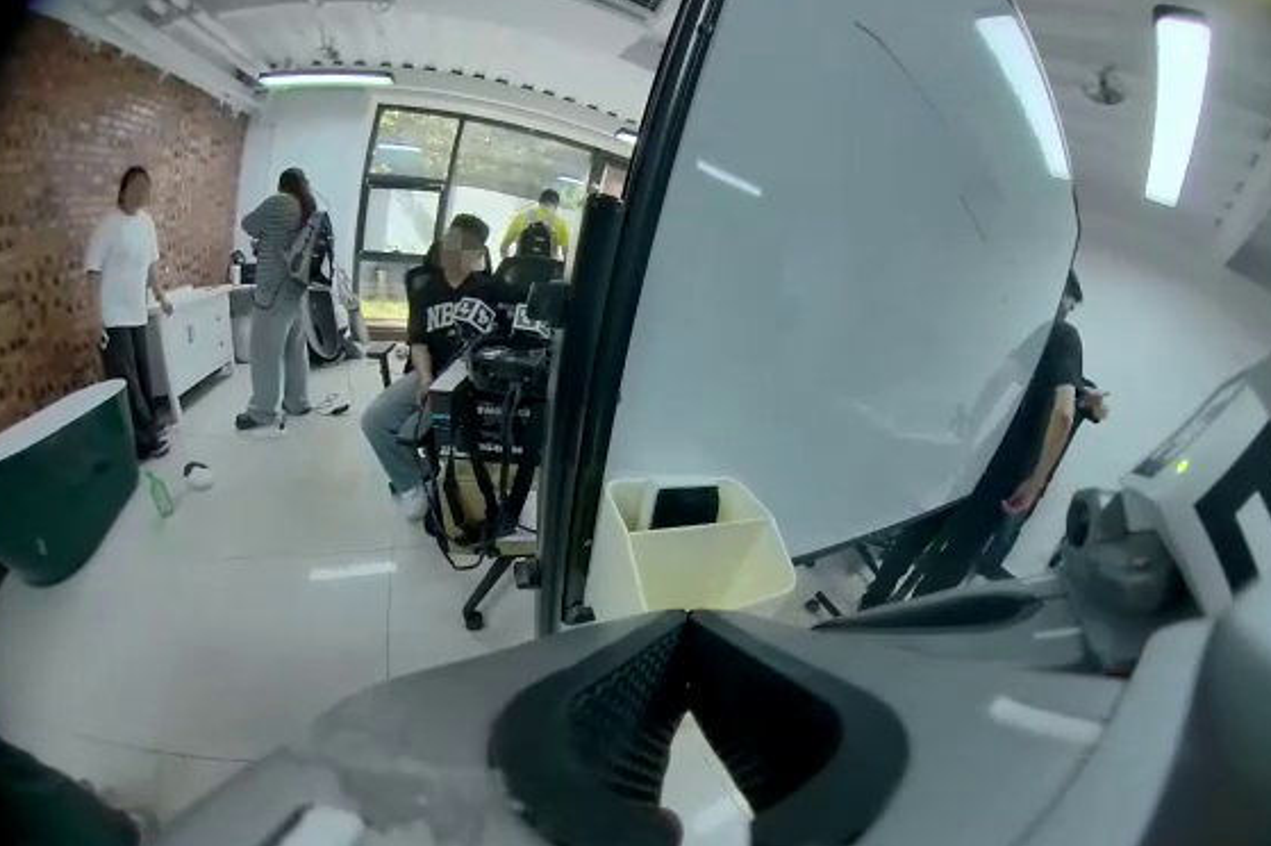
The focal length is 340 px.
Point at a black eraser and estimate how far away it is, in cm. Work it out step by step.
Pixel: (683, 508)
Edges: (654, 509), (720, 504)
Span in the image = √((720 - 654)² + (509 - 504)²) = 66 px
Physical span ≈ 5.1 cm
Depth = focal length × physical span / span in the image = 340 × 5.1 / 66 = 26.3 cm
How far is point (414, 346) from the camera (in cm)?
127.5
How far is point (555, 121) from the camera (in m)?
2.788
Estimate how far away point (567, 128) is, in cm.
286.7
